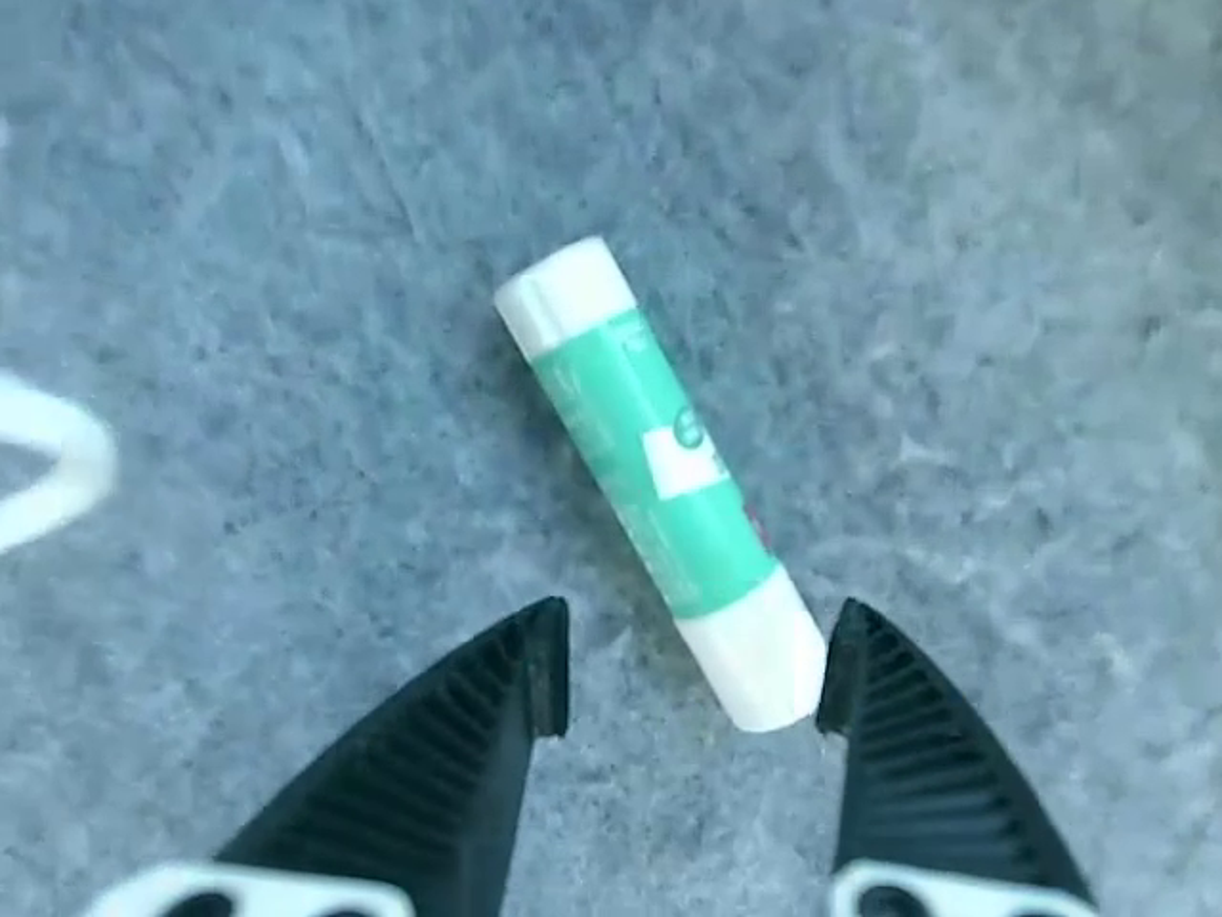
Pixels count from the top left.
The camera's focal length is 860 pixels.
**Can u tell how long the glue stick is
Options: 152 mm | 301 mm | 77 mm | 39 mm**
77 mm

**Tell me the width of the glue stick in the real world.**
18 mm

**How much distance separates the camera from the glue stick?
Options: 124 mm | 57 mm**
124 mm

